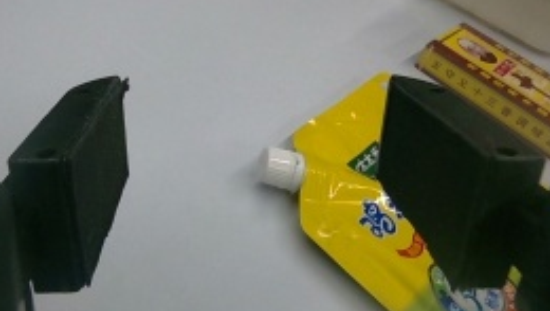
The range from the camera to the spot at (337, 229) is 235 millimetres.
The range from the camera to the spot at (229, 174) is 258 millimetres.
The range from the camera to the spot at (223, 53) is 328 millimetres.
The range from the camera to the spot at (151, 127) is 266 millimetres.
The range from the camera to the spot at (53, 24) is 306 millimetres.
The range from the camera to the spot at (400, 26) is 410 millimetres.
